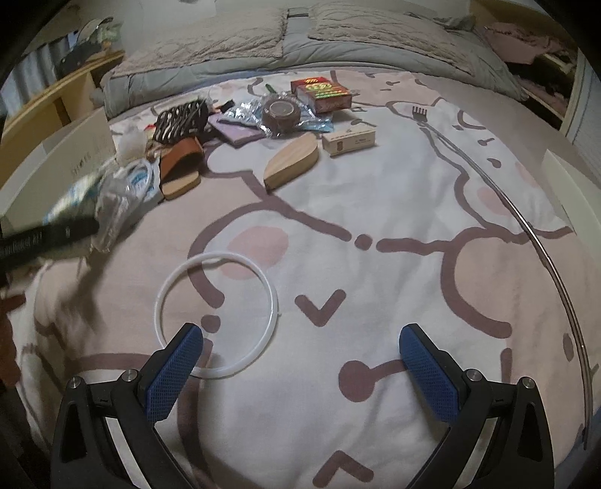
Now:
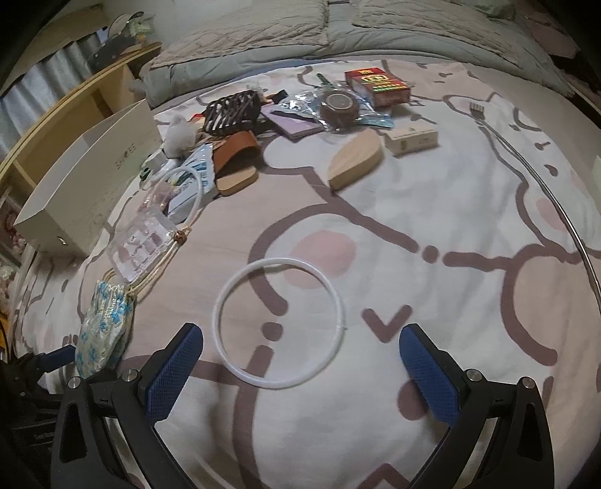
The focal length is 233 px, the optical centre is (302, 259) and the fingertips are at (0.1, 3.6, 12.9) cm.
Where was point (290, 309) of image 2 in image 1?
[226, 301]
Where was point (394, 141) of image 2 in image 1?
[330, 142]
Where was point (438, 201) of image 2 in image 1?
[373, 194]
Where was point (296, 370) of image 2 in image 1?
[232, 359]
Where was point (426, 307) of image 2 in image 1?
[361, 291]
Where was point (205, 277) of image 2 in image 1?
[148, 275]
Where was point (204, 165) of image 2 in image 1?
[150, 172]
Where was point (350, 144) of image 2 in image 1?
[287, 147]
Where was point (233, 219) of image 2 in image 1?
[174, 221]
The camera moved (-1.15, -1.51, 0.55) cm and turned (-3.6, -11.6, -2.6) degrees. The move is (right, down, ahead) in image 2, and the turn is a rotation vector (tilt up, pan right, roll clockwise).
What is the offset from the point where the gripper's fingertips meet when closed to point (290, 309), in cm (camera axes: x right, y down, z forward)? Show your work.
Same point in image 1: (226, 301)
Lens distortion: small
Corrected for the turn = (226, 301) rotated by (3.6, 11.6, 2.6) degrees = (275, 282)
Parallax in y = 282 − 309 = -27 px
Pixels from centre = 282 − 259 = 23 px
Depth = (focal length × move down − pixels from centre × move ahead) / parallax = (233 × (-1.51) − 23 × 0.55) / (-27) = (-351.83 − 12.65) / (-27) = -364.48 / (-27) = 13.5 cm
Right of the camera = (x − centre x) × depth / focal length = (290 − 302) × 13.5 / 233 = -0.7 cm
Down from the camera = (y − centre y) × depth / focal length = (309 − 259) × 13.5 / 233 = 2.9 cm
From the fingertips = (right, down, depth) − fingertips = (-0.7, 2.9, 13.5) − (0.1, 3.6, 12.9) = (-0.8, -0.7, 0.6) cm
Would closing now pinch that exact spot? maybe
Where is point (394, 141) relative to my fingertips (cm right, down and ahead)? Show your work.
Same point in image 1: (330, 142)
Lens distortion: too large to triangulate
Estimated depth ≈ 18.2 cm
Right of the camera ≈ 8.4 cm
Down from the camera ≈ -10.8 cm
From the fingertips = (right, down, depth) − fingertips = (8.4, -10.8, 18.2) − (0.1, 3.6, 12.9) = (8.3, -14.4, 5.3) cm
Would closing now pinch that exact spot? no
